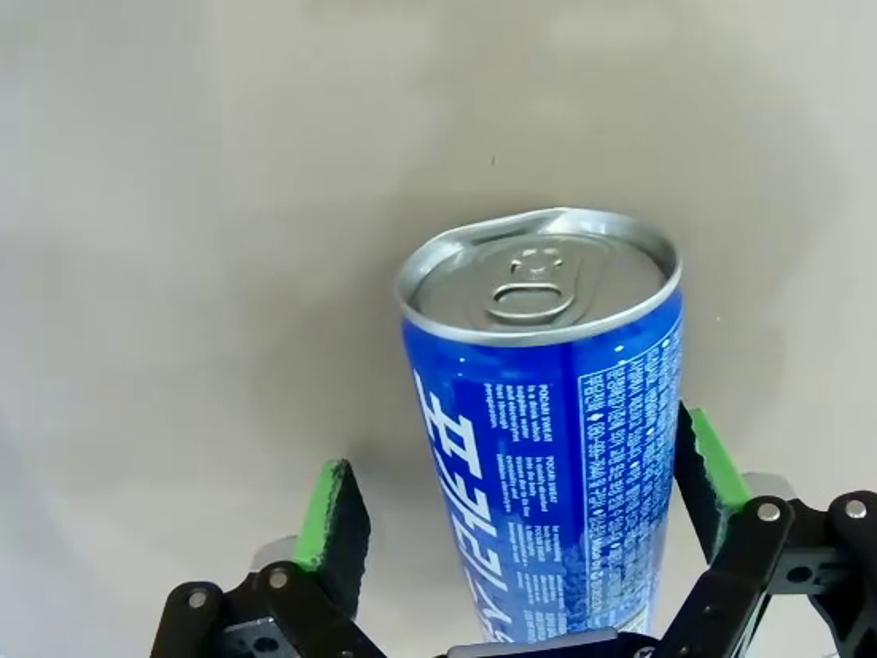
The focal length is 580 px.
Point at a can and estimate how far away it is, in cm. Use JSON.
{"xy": [549, 421], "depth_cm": 8.9}
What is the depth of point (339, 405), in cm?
14.3
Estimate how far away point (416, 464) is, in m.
0.15
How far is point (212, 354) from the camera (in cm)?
13.4
